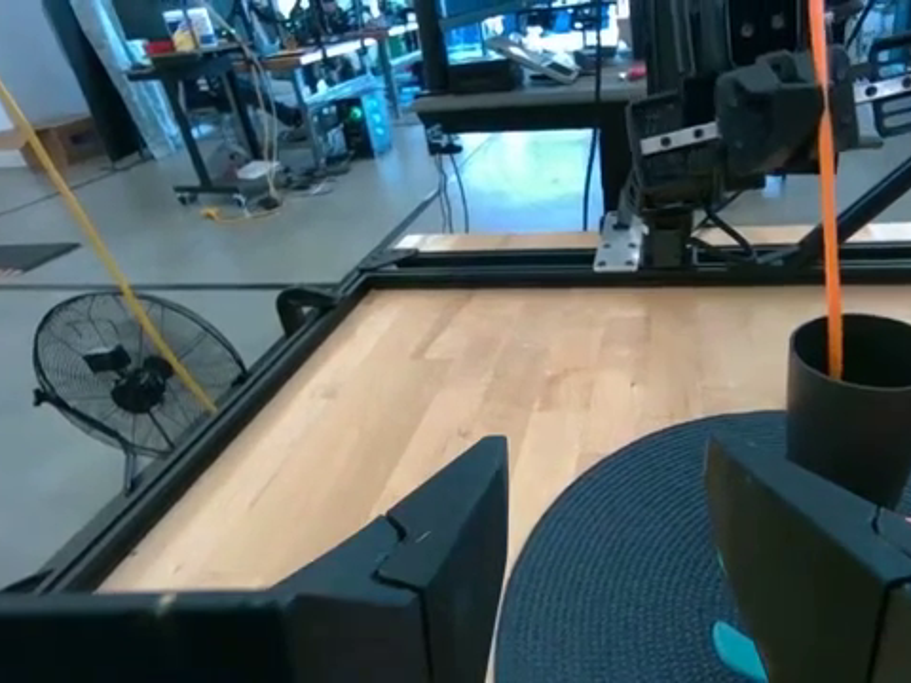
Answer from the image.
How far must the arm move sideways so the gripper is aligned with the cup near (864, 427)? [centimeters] Best guess: 14.5 cm right.
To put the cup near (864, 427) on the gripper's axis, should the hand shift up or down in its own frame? Move the gripper down.
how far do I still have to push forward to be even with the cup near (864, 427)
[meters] I'd say 0.173 m.
